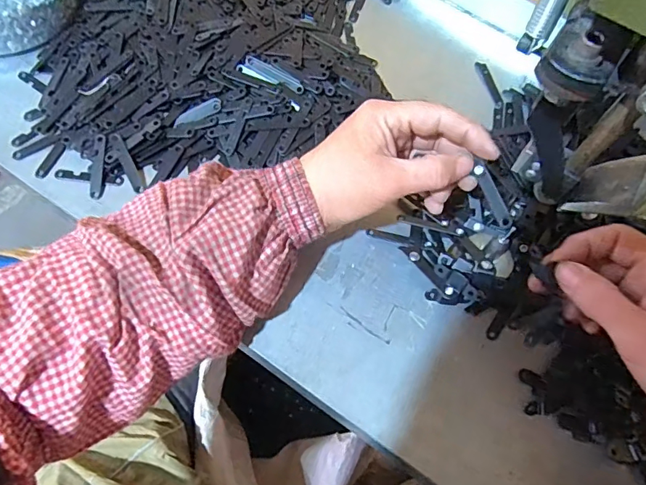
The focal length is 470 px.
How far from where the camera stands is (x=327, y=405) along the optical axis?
1.031ft

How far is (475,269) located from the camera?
34.2cm

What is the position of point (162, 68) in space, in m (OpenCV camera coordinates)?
(-0.139, -0.151, 0.410)

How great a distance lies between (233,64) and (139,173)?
0.405 feet

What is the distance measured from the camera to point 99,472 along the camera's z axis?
49.3 cm

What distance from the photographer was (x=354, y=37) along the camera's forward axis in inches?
18.14

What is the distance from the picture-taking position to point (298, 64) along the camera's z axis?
0.405 m

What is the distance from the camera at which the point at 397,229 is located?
371 millimetres

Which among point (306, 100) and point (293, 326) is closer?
point (293, 326)

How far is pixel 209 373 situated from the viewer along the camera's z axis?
1.985 feet

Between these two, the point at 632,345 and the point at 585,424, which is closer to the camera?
the point at 632,345

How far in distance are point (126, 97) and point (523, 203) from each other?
1.100ft

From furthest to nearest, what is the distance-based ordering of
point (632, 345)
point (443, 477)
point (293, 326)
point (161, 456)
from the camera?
point (161, 456) > point (293, 326) > point (443, 477) > point (632, 345)

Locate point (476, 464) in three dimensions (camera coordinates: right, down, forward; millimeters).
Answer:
(98, 142, 303)

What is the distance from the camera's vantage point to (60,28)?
428mm

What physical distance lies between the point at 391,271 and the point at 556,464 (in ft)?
0.548

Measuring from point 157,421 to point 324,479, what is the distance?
7.94 inches

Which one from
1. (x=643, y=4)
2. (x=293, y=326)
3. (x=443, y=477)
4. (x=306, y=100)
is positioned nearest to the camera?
(x=643, y=4)

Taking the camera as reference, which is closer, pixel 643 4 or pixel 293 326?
pixel 643 4

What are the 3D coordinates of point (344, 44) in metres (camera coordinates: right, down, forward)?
(0.020, -0.187, 0.449)

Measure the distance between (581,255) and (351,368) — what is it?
0.533 feet

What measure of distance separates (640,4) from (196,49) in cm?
35.4

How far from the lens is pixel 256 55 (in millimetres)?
409
